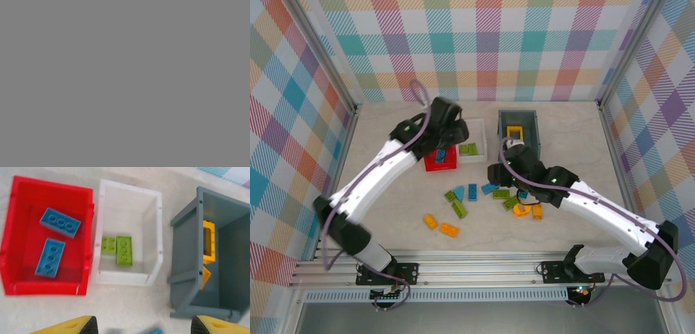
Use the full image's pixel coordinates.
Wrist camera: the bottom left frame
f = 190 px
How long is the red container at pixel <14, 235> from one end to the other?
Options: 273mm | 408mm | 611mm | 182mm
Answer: 182mm
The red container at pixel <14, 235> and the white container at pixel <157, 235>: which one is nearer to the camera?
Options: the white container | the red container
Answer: the red container
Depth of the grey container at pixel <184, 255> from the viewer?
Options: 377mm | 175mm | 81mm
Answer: 377mm
